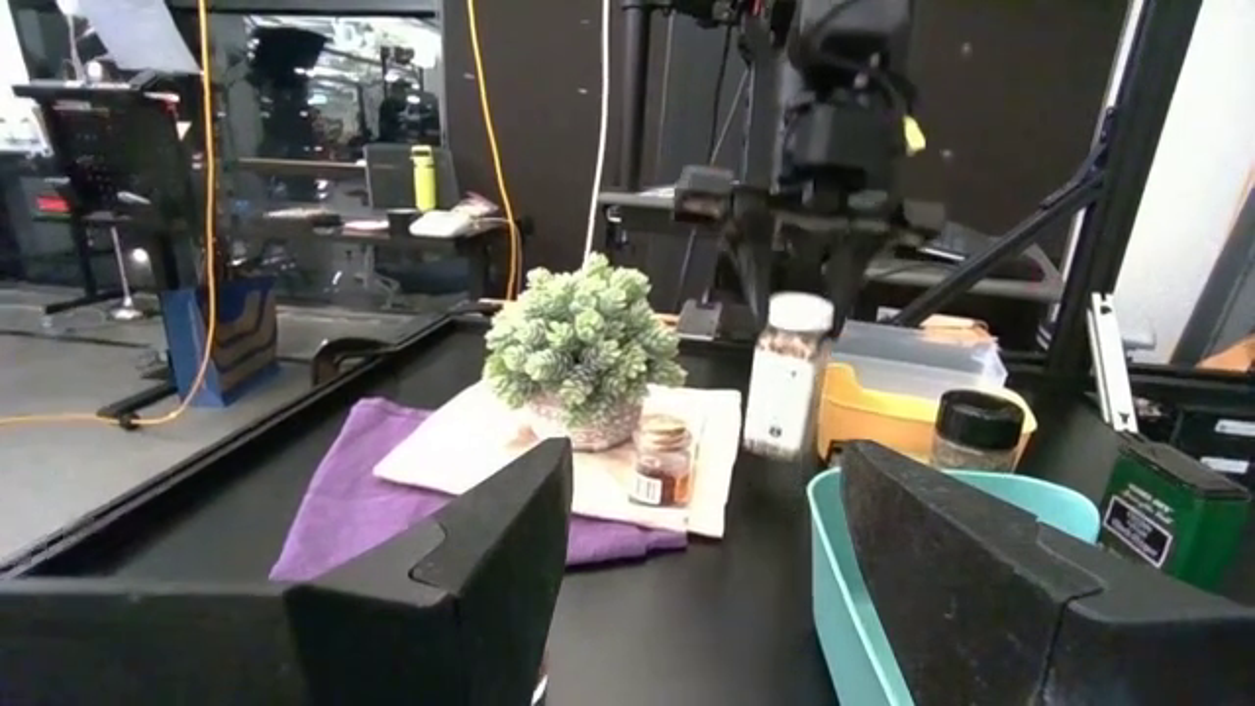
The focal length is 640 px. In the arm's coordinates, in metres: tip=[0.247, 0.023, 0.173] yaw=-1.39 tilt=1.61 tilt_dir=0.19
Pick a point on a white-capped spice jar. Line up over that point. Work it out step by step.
White-capped spice jar: pixel (791, 373)
Going straight down, the gripper lands: below the image
Error right in the image: about 0.095 m
Error up in the image: about 0.302 m
Image right, in the arm's axes = (cos(yaw), sin(yaw)) = (cos(-1.39), sin(-1.39)) = (0.180, -0.984)
Image up, in the arm's axes = (-sin(yaw), cos(yaw)) = (0.984, 0.180)
Move = error right * image right + error up * image up = 0.095 * (0.180, -0.984) + 0.302 * (0.984, 0.180) = (0.314, -0.039) m
New position = tip + move = (0.247, 0.023) + (0.314, -0.039) = (0.561, -0.016) m
Length of the move = sqrt(0.314^2 + (-0.039)^2) = 0.316 m
Lined up already (within 0.02 m)? 0.316 >= 0.02, so no
